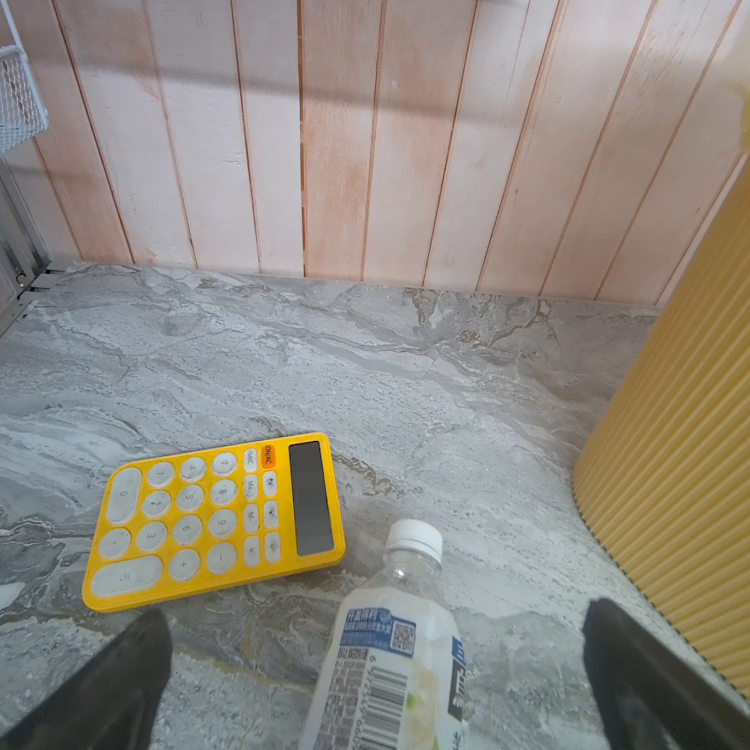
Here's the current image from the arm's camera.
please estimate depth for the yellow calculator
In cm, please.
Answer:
24.4 cm
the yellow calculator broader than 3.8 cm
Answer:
yes
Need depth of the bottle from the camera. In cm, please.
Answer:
15.7 cm
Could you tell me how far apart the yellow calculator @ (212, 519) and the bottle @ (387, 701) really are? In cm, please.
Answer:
13.7 cm
